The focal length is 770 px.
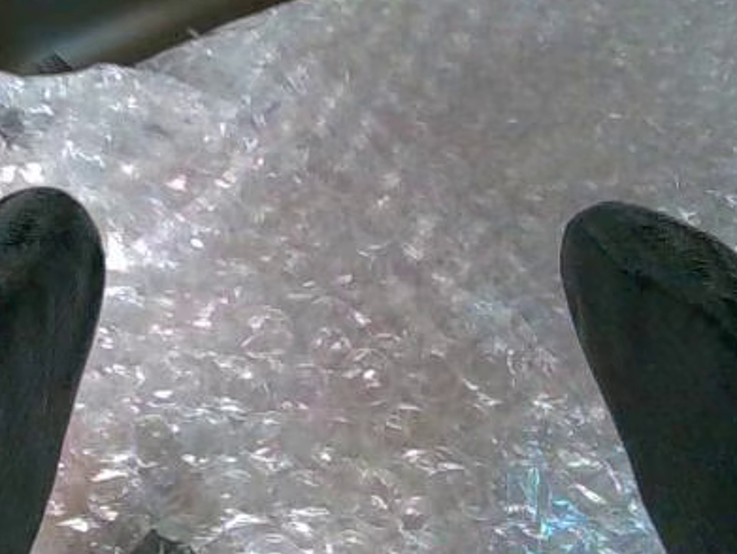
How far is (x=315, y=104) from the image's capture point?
188 millimetres

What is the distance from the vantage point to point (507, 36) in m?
0.209

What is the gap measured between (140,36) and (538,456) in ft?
1.563

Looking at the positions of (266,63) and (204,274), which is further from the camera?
(266,63)

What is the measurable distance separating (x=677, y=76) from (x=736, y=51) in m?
0.020

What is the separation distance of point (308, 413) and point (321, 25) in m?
0.112

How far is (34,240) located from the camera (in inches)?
3.29

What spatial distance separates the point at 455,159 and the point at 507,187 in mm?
14

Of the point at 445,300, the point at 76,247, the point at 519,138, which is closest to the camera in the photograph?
the point at 76,247

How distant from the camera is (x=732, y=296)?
0.261 ft

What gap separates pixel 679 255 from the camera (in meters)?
0.089

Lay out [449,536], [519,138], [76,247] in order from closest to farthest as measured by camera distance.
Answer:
[76,247] < [449,536] < [519,138]

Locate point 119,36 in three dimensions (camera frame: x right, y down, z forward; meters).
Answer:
(-0.178, -0.172, 0.518)

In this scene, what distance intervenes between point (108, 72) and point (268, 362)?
0.270ft

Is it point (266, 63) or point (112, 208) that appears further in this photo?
point (266, 63)

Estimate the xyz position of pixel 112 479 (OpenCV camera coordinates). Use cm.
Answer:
(-4.7, 3.7, 13.7)

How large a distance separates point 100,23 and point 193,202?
0.406 metres

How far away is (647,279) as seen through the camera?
0.288 feet

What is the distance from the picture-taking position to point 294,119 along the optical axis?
184 mm

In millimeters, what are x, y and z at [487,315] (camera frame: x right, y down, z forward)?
(23, 7, 157)

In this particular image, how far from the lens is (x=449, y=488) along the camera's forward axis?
138 millimetres

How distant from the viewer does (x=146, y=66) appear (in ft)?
0.615

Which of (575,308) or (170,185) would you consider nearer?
(575,308)
